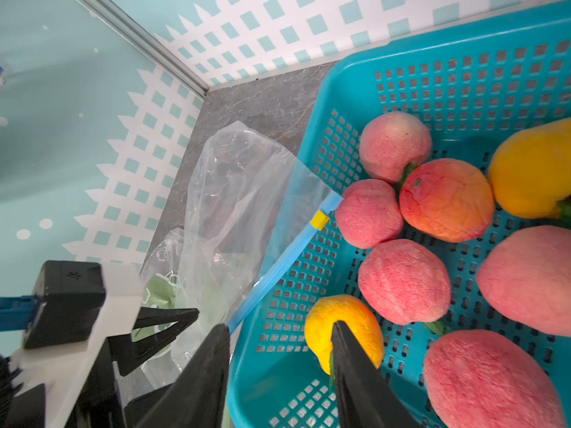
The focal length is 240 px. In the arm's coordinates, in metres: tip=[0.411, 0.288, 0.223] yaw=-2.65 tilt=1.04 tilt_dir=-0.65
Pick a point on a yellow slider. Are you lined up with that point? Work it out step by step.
Yellow slider: pixel (321, 220)
Going straight down, the gripper lands at: (396, 335)
Gap right in the picture: about -0.022 m
Gap up in the picture: about 0.086 m
Picture right, in the arm's axes = (cos(yaw), sin(yaw)) = (cos(-2.65), sin(-2.65)) = (-0.882, -0.472)
Picture up, in the arm's axes = (-sin(yaw), cos(yaw)) = (0.472, -0.882)
Move = gap right * picture right + gap up * picture up = -0.022 * (-0.882, -0.472) + 0.086 * (0.472, -0.882) = (0.060, -0.065) m
Goal = tip + move = (0.411, 0.288) + (0.060, -0.065) = (0.471, 0.223) m
Distance to move = sqrt(0.060^2 + (-0.065)^2) = 0.088 m
Lined up (within 0.02 m)? 0.088 >= 0.02, so no
